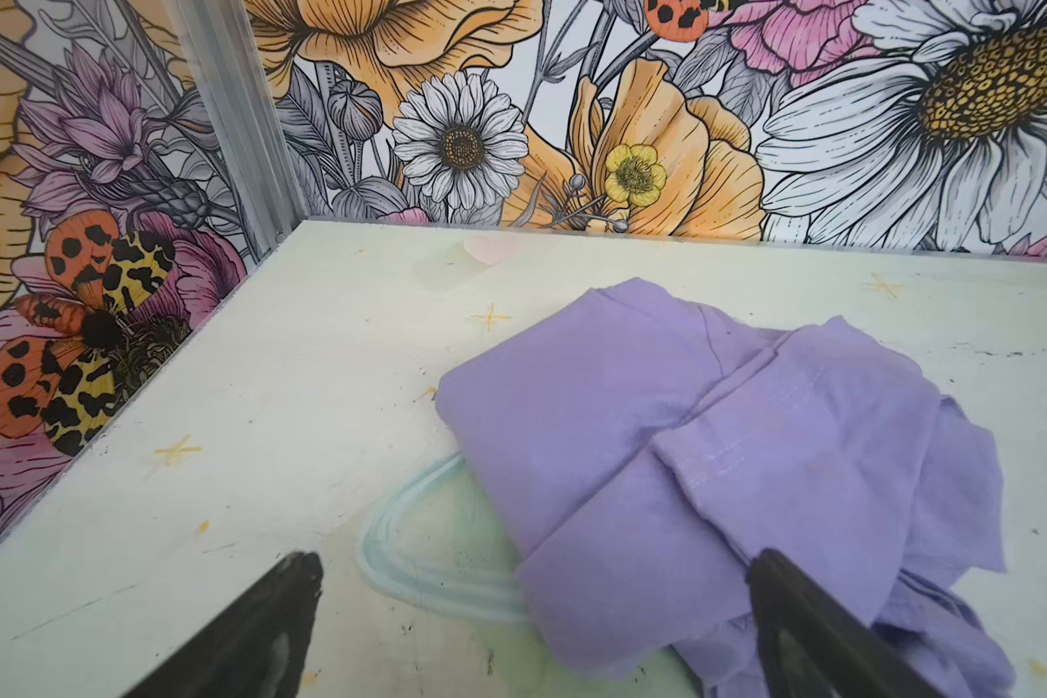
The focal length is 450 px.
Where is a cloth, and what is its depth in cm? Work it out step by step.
Pixel: (671, 440)
Edge pixels: (495, 507), (999, 507)
Size in the image = 999 - 495 = 504 px
True size ≈ 19.3 cm
Depth = focal length × true size / size in the image = 450 × 19.3 / 504 = 17.2 cm
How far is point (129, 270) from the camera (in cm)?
32.0
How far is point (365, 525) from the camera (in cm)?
21.4
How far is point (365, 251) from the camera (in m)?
0.392
